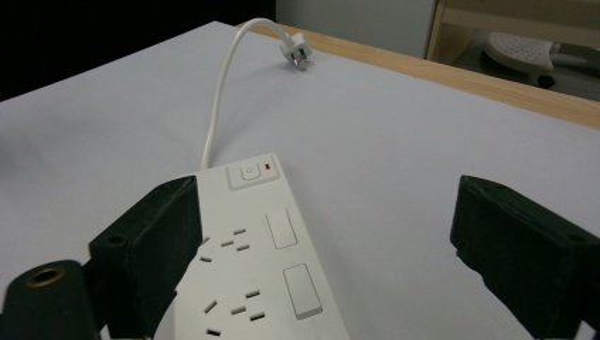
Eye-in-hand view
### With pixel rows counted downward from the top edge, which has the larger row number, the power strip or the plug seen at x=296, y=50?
the power strip

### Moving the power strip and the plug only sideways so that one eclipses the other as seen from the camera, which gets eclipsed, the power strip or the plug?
the plug

